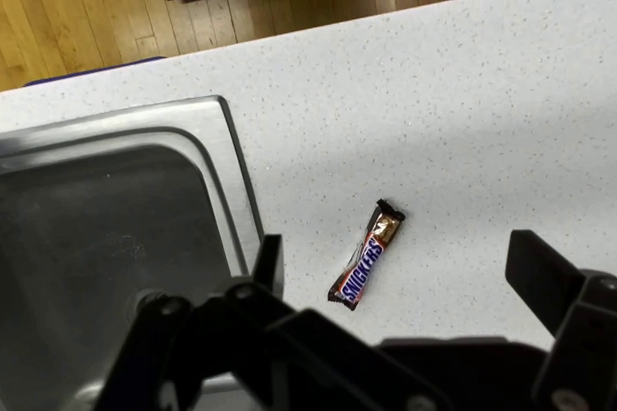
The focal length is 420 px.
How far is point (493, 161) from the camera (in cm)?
42.6
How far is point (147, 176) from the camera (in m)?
0.581
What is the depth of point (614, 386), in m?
0.072
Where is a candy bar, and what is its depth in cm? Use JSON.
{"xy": [366, 260], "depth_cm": 43.7}
